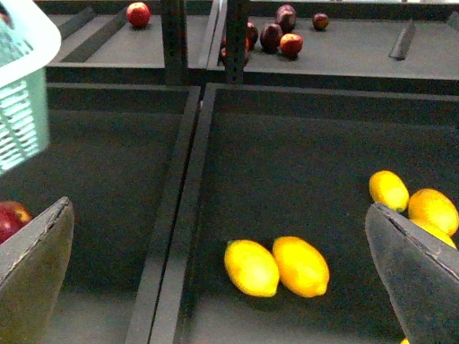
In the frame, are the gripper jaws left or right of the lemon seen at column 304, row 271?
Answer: left
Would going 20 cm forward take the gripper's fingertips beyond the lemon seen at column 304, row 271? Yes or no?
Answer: no
